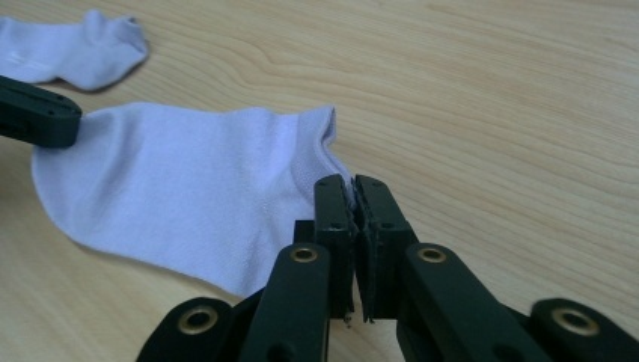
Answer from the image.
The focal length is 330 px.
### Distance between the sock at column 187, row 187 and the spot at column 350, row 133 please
Approx. 94 mm.

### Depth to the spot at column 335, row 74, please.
Approx. 219 mm.

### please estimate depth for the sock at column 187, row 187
Approx. 170 mm.

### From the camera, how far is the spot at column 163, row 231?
Approx. 162 mm.

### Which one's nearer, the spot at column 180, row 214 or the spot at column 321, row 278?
The spot at column 321, row 278.

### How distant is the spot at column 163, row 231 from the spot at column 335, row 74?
Approx. 143 mm.

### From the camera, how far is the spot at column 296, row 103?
Approx. 209 mm.

